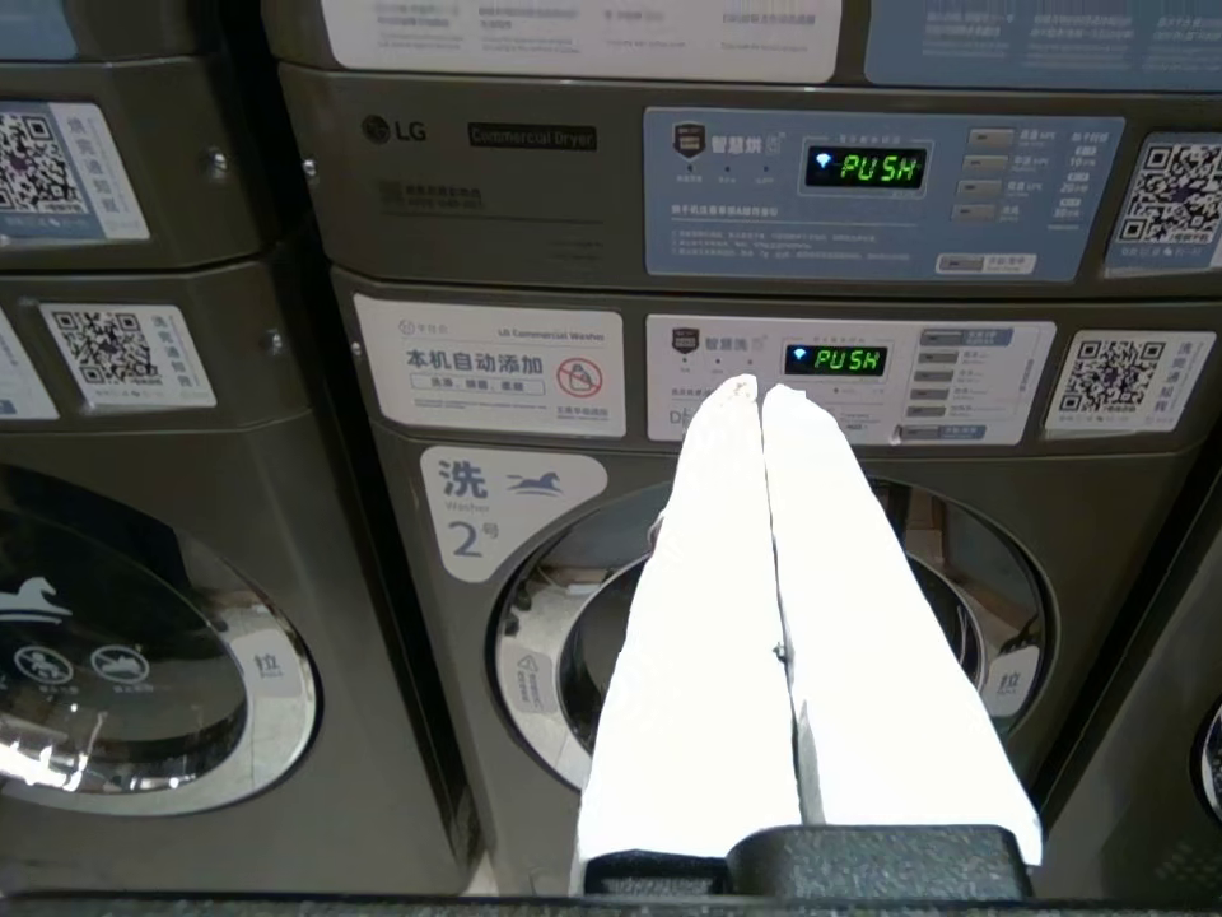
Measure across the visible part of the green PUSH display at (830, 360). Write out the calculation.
True span ≈ 7.0 cm
Edge pixels: (784, 359), (886, 362)
Apparent span = √((886 − 784)² + (362 − 359)²) = 102 px
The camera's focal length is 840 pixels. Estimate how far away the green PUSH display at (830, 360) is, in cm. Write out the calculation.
Distance from the camera = focal length × true span ÷ apparent span = 840 × 7.0 ÷ 102 = 57.6 cm
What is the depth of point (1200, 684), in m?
0.782
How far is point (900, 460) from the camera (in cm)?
63.1
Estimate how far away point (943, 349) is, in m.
0.571
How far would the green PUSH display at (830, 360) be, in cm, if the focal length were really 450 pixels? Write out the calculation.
Distance from the camera = focal length × true span ÷ apparent span = 450 × 7.0 ÷ 102 = 30.9 cm
